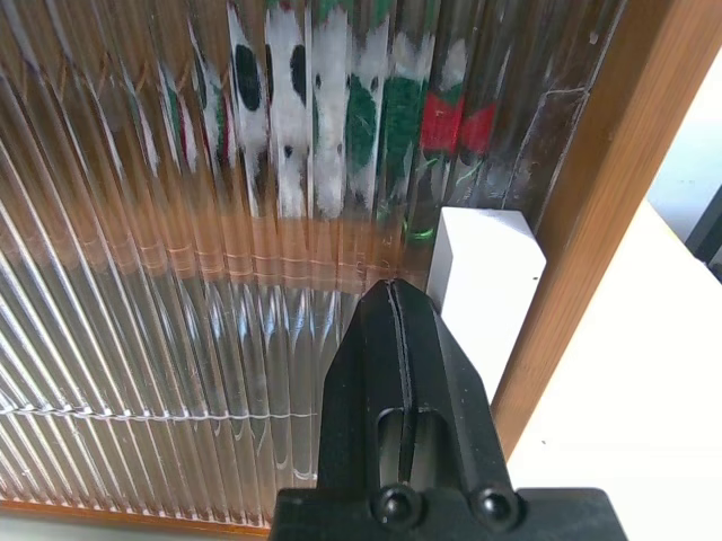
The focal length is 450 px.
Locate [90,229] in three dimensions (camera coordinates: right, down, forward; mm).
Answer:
(-61, -9, 102)

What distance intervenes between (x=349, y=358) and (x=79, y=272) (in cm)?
7.6

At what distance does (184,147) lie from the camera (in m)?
0.090

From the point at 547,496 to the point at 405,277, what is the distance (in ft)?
0.189

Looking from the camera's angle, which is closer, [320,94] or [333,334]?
[320,94]

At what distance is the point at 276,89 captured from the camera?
8.3 centimetres

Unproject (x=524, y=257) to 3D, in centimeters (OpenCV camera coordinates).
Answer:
(3.2, -0.2, 8.6)

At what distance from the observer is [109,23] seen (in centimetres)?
7.7

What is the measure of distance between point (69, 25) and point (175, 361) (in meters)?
0.085

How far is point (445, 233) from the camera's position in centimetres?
9.1

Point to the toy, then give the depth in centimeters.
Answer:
(340,95), 8.4 centimeters

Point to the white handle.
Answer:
(484,276)

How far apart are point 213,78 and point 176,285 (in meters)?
0.052

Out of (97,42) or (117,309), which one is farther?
(117,309)

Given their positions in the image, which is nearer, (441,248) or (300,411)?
(441,248)

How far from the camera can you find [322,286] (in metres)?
0.109

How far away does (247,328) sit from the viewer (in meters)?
0.117

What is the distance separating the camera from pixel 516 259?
0.085 m

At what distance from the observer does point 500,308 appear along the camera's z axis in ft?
0.296
